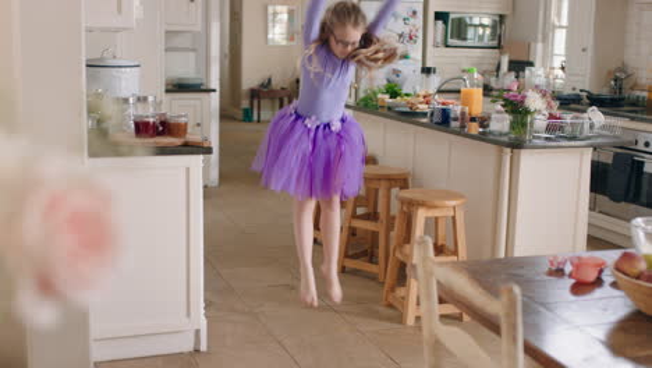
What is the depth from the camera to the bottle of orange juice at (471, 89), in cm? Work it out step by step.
Edges: (471, 67), (471, 117)
Real size parallel to the image plane ≈ 32.1 cm
Size in the image = 117 - 67 = 50 px
Focal length ≈ 790 px
Depth = focal length × real size / size in the image = 790 × 32.1 / 50 = 507.2 cm
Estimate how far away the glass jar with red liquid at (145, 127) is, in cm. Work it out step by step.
Edges: (133, 126), (157, 126)
Real size parallel to the image plane ≈ 10.0 cm
Size in the image = 157 - 133 = 24 px
Depth = focal length × real size / size in the image = 790 × 10.0 / 24 = 329.2 cm
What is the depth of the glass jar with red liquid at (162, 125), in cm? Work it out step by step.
Edges: (161, 112), (161, 135)
Real size parallel to the image plane ≈ 10.6 cm
Size in the image = 135 - 112 = 23 px
Depth = focal length × real size / size in the image = 790 × 10.6 / 23 = 364.1 cm
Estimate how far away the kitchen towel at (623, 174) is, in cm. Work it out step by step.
Edges: (625, 152), (625, 202)
Real size parallel to the image plane ≈ 35.1 cm
Size in the image = 202 - 152 = 50 px
Depth = focal length × real size / size in the image = 790 × 35.1 / 50 = 554.6 cm
